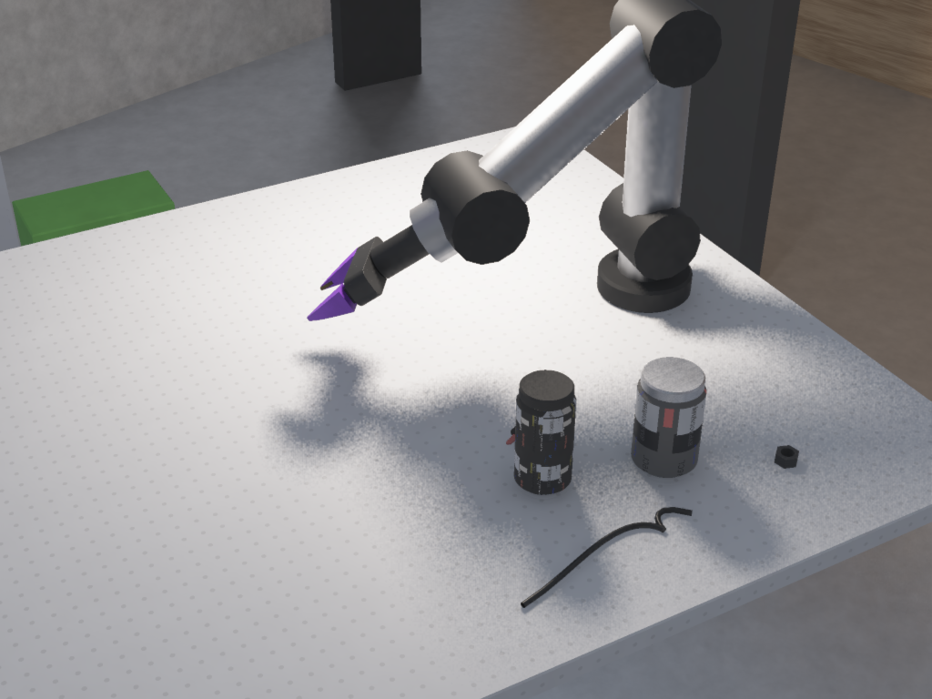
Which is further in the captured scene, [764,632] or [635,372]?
[764,632]

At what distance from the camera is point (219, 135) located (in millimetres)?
4407

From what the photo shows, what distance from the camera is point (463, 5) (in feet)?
17.570

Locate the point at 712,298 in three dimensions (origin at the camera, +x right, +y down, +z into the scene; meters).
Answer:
(0.345, -0.072, 1.913)

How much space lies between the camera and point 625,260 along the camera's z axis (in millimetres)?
1880

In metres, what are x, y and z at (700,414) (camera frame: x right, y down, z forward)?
(0.266, 0.074, 1.551)

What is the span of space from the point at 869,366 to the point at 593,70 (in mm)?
529

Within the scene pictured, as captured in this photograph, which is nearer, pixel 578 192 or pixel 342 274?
pixel 342 274

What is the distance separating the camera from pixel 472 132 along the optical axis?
4.431 metres

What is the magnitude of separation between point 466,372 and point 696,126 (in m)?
1.961

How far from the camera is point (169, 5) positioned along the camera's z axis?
4544mm

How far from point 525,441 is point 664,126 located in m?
0.483

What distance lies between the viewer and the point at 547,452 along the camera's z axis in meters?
1.524

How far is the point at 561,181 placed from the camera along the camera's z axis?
2196 millimetres

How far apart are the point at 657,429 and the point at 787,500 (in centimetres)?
17.2

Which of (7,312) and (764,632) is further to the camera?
(764,632)

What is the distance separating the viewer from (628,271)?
188.3 centimetres

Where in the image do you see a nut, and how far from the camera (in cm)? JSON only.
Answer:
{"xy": [786, 456], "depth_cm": 162.4}
